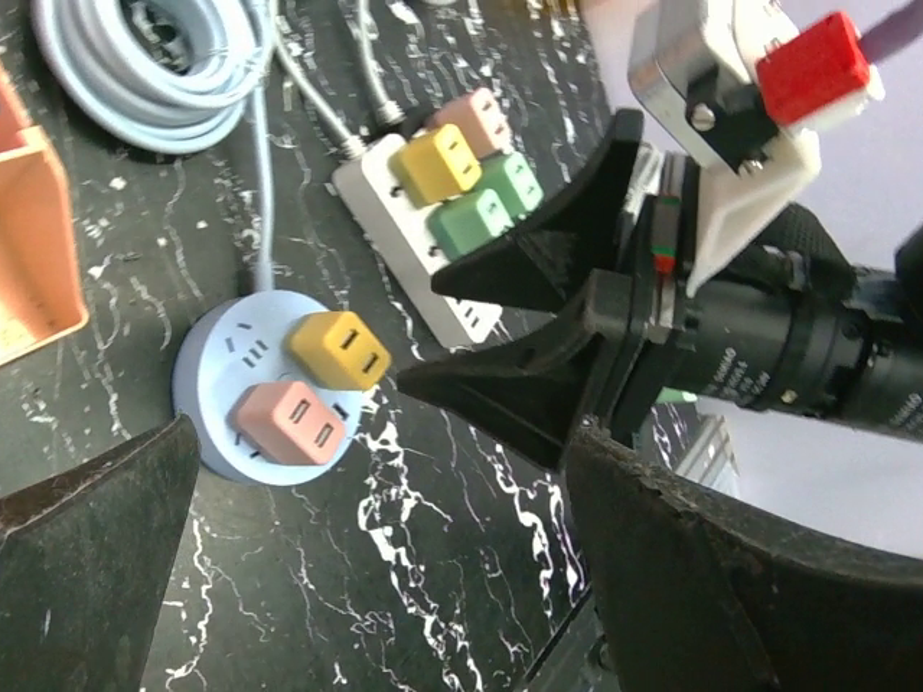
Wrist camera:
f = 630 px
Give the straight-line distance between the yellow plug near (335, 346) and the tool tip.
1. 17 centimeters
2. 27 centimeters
1.

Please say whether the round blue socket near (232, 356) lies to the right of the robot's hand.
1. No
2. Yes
1.

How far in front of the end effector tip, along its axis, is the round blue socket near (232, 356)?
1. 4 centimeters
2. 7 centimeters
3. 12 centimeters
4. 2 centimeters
3.

